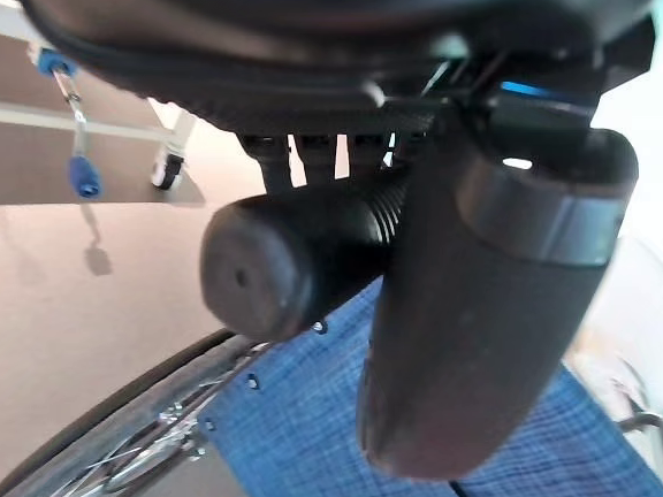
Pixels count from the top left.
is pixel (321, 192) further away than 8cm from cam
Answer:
nope
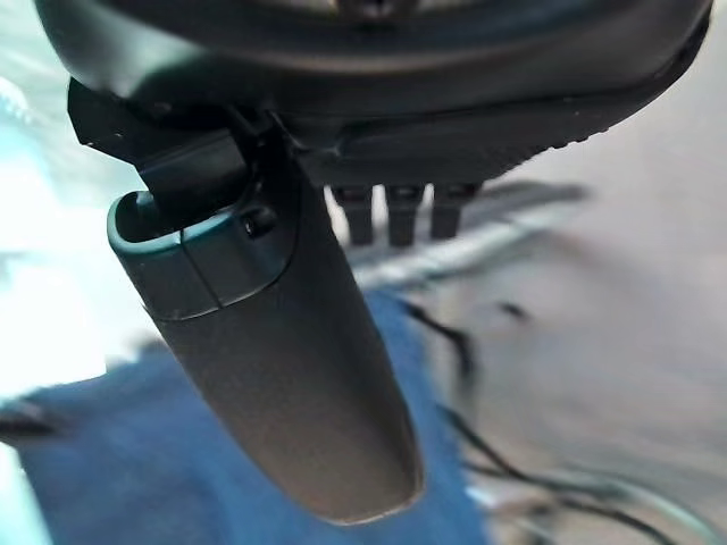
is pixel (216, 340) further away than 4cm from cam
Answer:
yep
